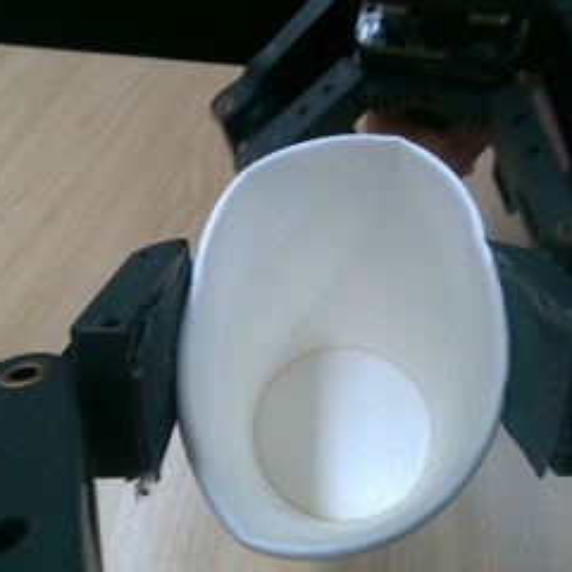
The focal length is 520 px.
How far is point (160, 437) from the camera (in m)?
0.086
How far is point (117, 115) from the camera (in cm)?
40.7
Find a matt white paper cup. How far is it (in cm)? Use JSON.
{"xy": [344, 346], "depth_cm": 14.9}
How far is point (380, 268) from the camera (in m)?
0.133
